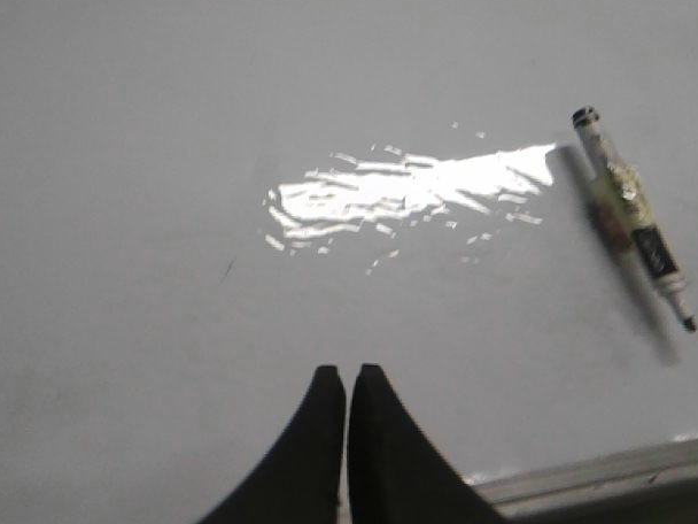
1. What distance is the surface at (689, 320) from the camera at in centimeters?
28.9 cm
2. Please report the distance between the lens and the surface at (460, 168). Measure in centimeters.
33.4 cm
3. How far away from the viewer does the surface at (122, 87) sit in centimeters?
33.5 cm
